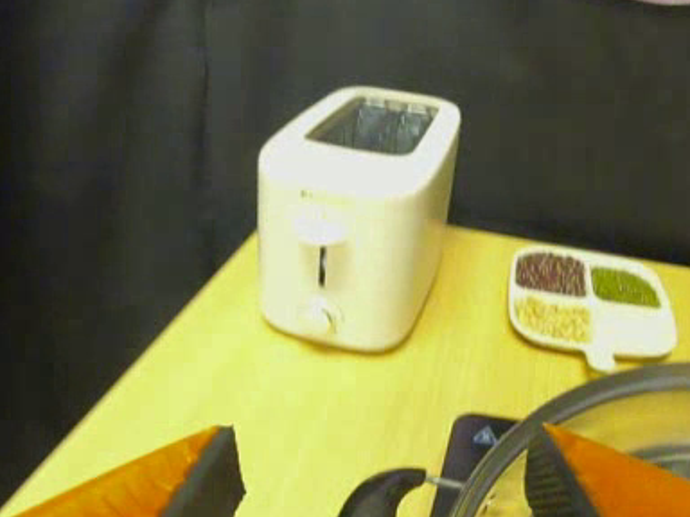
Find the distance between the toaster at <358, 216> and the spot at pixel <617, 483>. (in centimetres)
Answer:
approx. 27 centimetres
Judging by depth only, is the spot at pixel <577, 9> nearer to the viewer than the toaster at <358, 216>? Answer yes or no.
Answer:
no
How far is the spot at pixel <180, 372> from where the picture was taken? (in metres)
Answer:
approx. 0.39 metres
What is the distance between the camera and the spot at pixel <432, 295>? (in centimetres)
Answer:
approx. 49 centimetres
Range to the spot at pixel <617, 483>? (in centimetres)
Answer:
approx. 10 centimetres
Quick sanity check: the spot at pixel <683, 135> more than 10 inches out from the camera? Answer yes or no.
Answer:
yes
